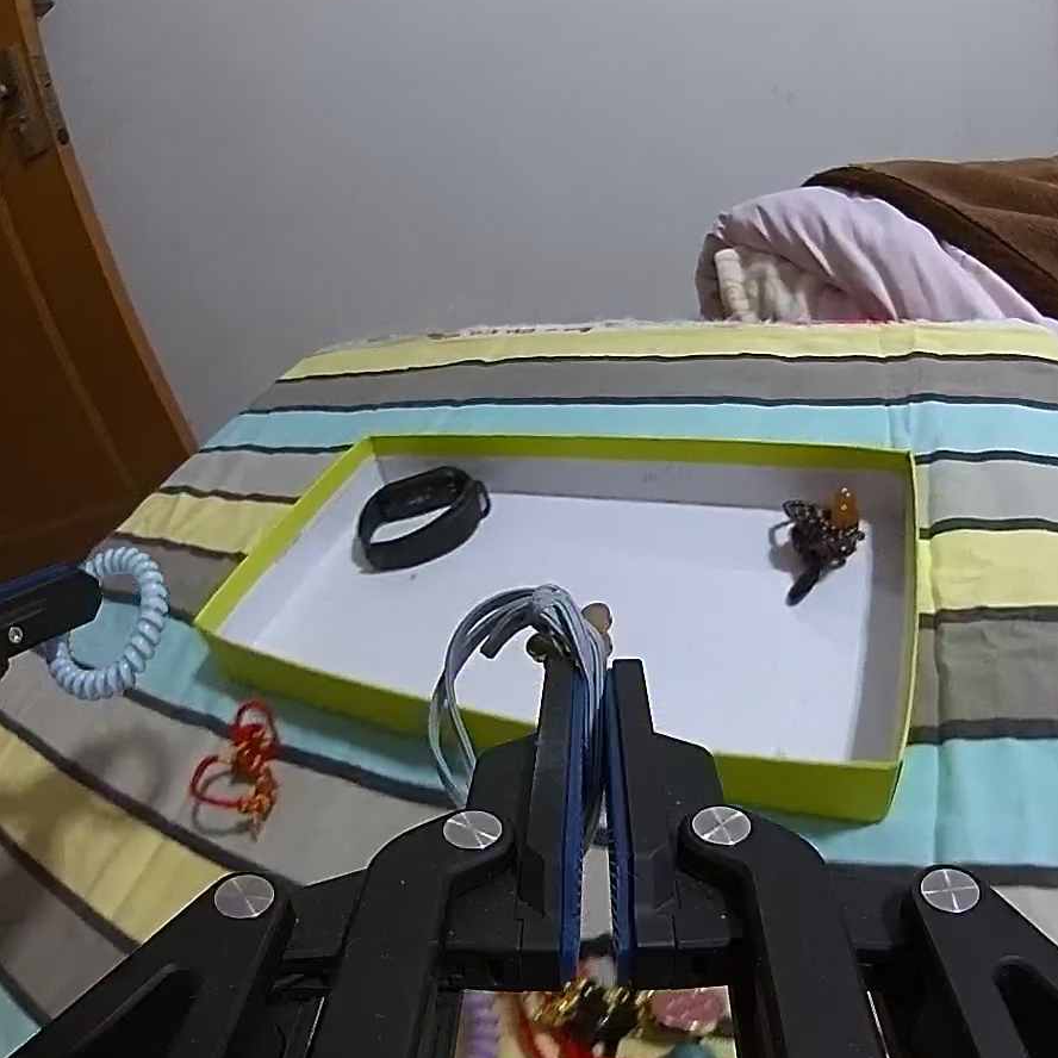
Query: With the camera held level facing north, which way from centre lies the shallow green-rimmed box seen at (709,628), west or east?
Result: east
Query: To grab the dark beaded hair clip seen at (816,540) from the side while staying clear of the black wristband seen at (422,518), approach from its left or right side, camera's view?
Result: right
